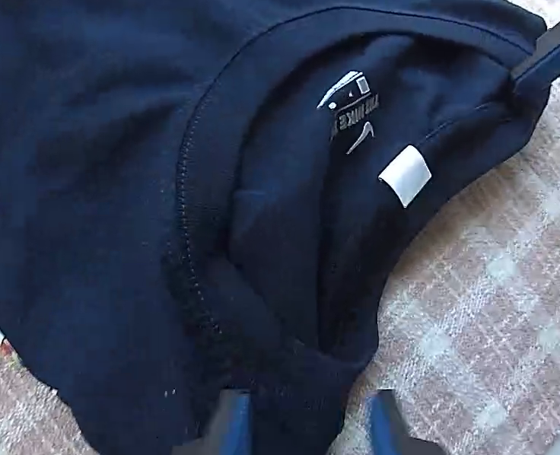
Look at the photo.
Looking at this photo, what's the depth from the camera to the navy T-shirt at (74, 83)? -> 14.6 centimetres
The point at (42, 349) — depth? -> 11.9 centimetres
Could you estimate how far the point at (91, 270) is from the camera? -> 12.9 centimetres
